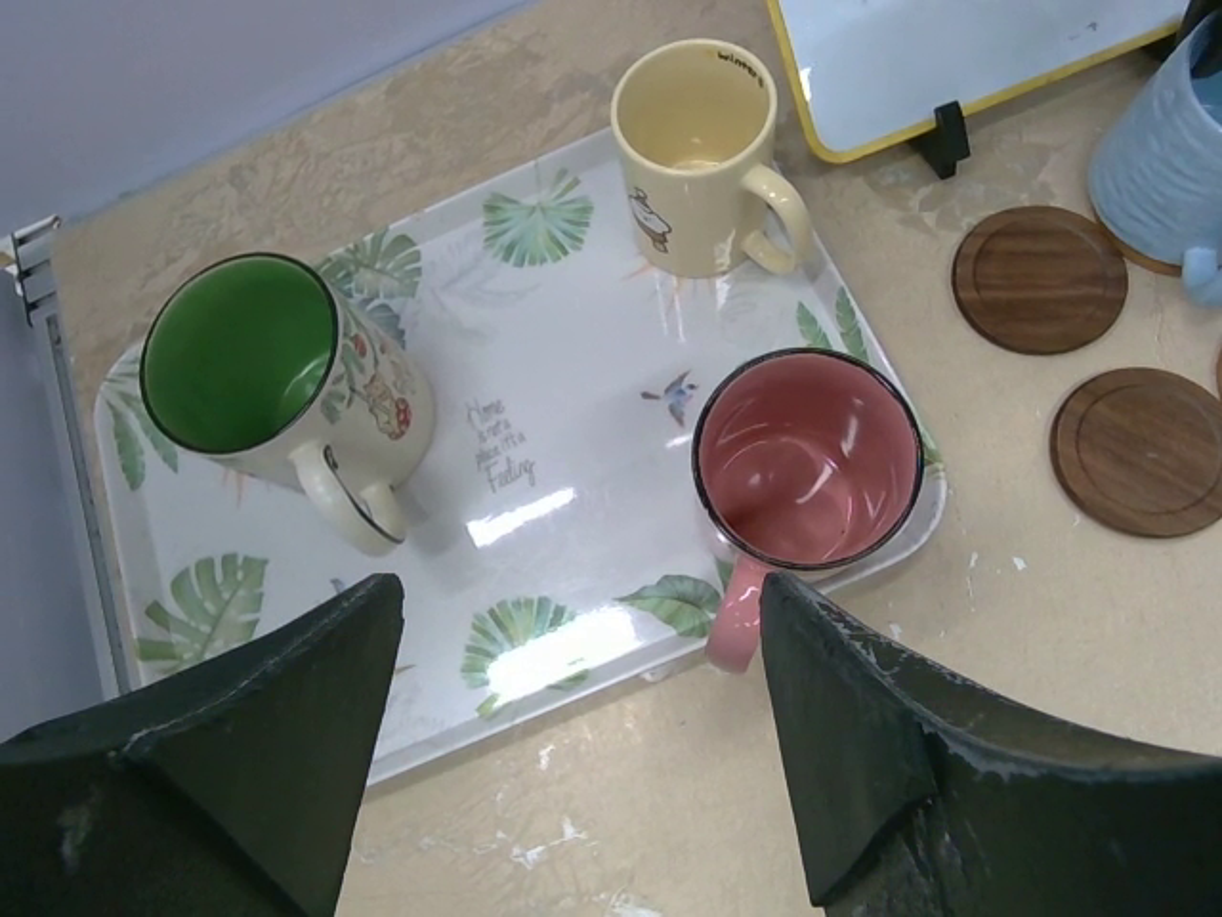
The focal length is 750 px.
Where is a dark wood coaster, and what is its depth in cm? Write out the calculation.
Position in the image: (1037, 277)
Opposite edges: (953, 280), (1127, 280)
Size in the image = 1127 - 953 = 174 px
Actual size ≈ 9.0 cm
Depth = focal length · actual size / size in the image = 750 · 9.0 / 174 = 38.8 cm
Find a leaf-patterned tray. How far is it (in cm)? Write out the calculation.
Position in the image: (562, 568)
Opposite edges: (125, 626), (851, 298)
Size in the image = √((851 - 125)² + (626 - 298)²) = 797 px
Actual size ≈ 45.7 cm
Depth = focal length · actual size / size in the image = 750 · 45.7 / 797 = 43.0 cm
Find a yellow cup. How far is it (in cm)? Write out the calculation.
Position in the image: (694, 106)
Opposite edges: (681, 43), (731, 266)
Size in the image = √((731 - 681)² + (266 - 43)²) = 229 px
Actual size ≈ 11.7 cm
Depth = focal length · actual size / size in the image = 750 · 11.7 / 229 = 38.3 cm
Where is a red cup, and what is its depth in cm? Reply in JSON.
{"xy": [808, 467], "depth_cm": 38.6}
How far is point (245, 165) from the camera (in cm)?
51.9
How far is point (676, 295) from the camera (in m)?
0.436
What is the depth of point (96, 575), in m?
0.476
